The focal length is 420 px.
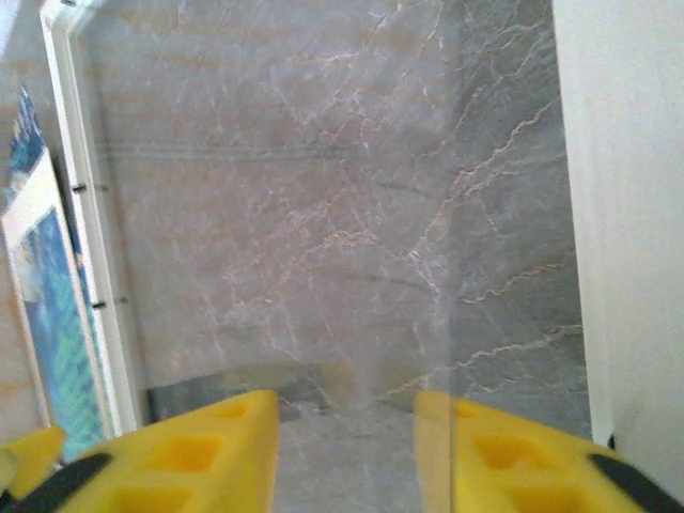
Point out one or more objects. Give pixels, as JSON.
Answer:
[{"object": "clear sheet", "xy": [452, 266]}]

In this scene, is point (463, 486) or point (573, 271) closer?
point (463, 486)

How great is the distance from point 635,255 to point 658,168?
0.067 ft

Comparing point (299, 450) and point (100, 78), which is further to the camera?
point (100, 78)

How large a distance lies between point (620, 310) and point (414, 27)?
0.10m

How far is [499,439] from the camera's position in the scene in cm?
7.1

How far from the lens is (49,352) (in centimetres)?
51.7

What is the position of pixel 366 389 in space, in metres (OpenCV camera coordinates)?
(0.008, 0.053, 0.163)

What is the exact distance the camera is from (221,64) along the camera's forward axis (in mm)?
197

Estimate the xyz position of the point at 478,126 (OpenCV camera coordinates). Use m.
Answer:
(0.038, -0.036, 0.119)

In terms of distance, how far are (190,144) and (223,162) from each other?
0.03 m

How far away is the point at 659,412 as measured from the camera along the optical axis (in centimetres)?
9.4

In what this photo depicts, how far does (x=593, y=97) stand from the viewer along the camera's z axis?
0.10 meters

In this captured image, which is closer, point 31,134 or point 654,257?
point 654,257

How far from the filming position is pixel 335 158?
0.517ft

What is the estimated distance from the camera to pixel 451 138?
0.410 feet

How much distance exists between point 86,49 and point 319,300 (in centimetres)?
26.9

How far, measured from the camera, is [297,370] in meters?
0.19
